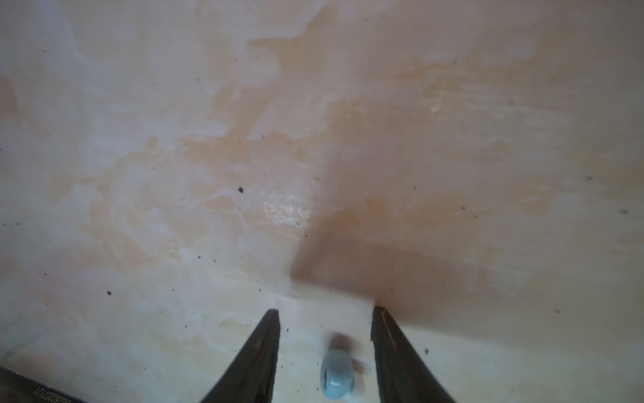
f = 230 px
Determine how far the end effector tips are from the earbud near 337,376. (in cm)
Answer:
About 2.7 centimetres
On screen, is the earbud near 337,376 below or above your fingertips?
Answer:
Below
